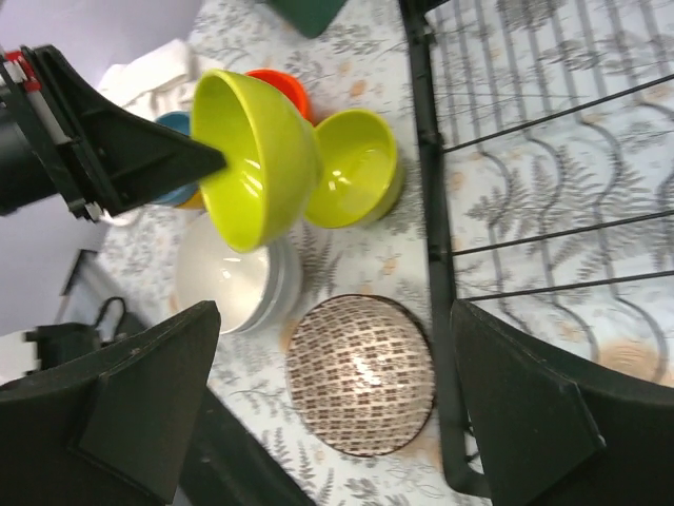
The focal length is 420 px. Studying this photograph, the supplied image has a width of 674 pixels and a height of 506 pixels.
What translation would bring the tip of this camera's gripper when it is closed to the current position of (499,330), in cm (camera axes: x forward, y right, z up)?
(-3.8, 4.5, 0.0)

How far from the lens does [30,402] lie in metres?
0.061

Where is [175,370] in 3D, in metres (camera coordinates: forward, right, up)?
(0.110, -0.043, -0.030)

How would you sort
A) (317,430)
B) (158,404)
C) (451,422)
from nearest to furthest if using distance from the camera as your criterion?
(158,404)
(451,422)
(317,430)

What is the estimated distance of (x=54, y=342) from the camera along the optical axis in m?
0.456

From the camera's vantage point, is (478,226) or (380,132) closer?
(478,226)

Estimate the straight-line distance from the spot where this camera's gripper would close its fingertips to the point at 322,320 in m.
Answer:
0.183

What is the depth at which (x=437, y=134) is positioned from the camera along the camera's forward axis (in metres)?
0.320

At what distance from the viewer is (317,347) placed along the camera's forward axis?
0.341 meters

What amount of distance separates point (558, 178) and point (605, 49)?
0.105 m

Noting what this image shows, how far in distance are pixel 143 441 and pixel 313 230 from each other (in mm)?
360

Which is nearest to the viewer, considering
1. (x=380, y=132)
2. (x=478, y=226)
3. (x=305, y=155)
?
(x=305, y=155)

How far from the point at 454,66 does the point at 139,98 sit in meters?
0.475

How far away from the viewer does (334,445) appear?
302 mm

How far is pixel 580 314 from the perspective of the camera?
29.0cm

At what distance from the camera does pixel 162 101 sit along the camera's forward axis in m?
0.621

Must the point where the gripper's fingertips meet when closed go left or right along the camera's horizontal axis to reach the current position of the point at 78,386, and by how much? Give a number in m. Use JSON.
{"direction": "left", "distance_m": 0.045}

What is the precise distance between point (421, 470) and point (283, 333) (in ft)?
0.622

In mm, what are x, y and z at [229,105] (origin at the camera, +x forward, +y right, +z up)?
(276, -73, 102)

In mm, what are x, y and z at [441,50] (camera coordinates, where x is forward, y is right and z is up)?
(396, 101, 200)

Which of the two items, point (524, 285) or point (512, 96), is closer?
point (524, 285)

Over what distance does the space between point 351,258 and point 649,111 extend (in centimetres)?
26.2

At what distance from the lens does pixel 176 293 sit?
40.4 centimetres

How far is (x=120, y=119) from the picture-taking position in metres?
0.252

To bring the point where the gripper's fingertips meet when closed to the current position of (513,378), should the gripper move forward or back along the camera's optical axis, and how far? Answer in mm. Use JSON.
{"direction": "back", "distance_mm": 54}

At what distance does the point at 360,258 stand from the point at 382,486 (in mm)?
201

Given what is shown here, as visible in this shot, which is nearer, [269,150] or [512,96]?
[269,150]
